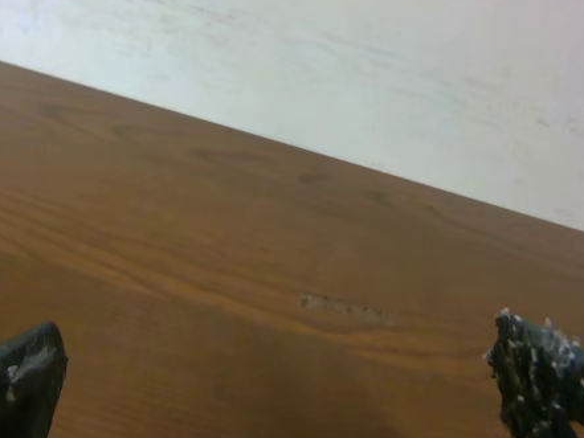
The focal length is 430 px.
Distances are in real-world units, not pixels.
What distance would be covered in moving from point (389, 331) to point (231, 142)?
0.325 m

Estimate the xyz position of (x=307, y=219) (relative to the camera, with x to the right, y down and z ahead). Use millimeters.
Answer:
(16, 0, 461)

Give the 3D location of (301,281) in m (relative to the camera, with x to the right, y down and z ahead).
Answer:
(0.008, 0.054, 0.378)

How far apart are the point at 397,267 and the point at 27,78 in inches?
21.10

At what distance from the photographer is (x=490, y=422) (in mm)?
310

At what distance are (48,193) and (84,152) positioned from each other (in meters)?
0.087

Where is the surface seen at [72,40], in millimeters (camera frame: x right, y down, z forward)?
(-291, -237, 548)

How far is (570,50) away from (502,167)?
0.153m

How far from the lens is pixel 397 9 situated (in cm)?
49.7

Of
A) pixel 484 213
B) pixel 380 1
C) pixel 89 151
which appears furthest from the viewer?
pixel 484 213

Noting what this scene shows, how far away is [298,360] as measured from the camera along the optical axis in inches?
12.09

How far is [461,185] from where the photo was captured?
0.602 m

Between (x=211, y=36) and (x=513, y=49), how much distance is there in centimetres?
36.1

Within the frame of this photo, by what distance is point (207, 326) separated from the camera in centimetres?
31.0

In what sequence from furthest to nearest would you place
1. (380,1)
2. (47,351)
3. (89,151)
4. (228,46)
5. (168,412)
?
1. (228,46)
2. (380,1)
3. (89,151)
4. (168,412)
5. (47,351)

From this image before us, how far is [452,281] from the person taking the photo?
0.441 m

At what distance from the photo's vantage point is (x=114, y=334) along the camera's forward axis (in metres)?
0.282

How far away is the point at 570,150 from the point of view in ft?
1.841

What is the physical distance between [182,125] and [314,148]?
0.183 m

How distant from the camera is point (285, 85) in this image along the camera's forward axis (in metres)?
0.554

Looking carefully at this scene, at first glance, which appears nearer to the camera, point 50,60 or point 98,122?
point 98,122

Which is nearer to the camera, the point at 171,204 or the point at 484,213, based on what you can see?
the point at 171,204

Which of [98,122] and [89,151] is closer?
[89,151]
